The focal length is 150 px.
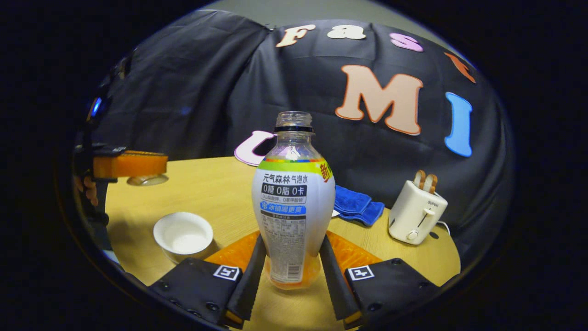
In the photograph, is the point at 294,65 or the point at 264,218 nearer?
the point at 264,218

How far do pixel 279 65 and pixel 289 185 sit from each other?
1.04 m

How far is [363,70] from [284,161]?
725 millimetres

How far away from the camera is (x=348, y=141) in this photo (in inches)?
23.86

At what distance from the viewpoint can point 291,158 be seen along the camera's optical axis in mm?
90

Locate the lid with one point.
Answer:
(147, 180)

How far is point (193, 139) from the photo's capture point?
31.83 inches

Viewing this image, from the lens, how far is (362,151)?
578 mm

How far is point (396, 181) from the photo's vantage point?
503 mm

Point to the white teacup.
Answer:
(183, 236)

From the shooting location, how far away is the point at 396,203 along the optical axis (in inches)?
17.08

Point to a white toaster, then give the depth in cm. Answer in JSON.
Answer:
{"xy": [415, 214], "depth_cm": 26.4}

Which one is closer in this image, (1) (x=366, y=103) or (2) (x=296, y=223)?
(2) (x=296, y=223)

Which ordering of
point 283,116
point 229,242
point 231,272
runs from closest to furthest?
point 231,272 → point 283,116 → point 229,242

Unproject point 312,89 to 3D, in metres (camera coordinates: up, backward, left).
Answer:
(0.461, -0.656, -0.092)

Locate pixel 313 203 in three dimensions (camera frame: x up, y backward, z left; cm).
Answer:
(-2.3, -8.4, -1.1)

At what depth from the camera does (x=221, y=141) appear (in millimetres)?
923

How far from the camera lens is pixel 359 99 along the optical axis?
53.4 centimetres

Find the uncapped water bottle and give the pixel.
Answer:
(294,202)

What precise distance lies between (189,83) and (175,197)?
0.95 meters

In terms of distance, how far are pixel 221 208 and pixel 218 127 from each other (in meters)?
0.77
